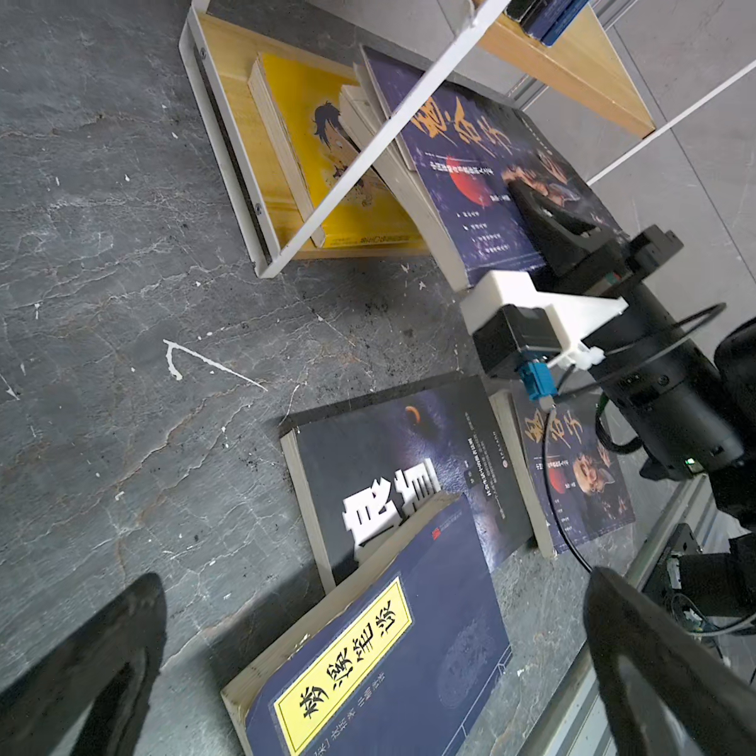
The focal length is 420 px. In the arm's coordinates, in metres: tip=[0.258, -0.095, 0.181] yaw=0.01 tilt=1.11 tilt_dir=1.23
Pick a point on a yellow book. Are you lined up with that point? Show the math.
Yellow book: at (330, 151)
Where the gripper would land if it went straight down: (191, 616)
Gap right in the image ≈ 0.028 m
Gap up in the image ≈ 0.298 m
Image right, in the arm's axes = (cos(yaw), sin(yaw)) = (cos(0.01), sin(0.01)) = (1.000, 0.010)
Image up, in the arm's axes = (-sin(yaw), cos(yaw)) = (-0.010, 1.000)
Move = gap right × image right + gap up × image up = 0.028 × (1.000, 0.010) + 0.298 × (-0.010, 1.000) = (0.025, 0.298) m
Target = tip + move = (0.258, -0.095) + (0.025, 0.298) = (0.283, 0.203) m
Distance to move = √(0.025² + 0.298²) = 0.299 m
Lined up (within 0.02 m)? 0.299 ≥ 0.02, so no
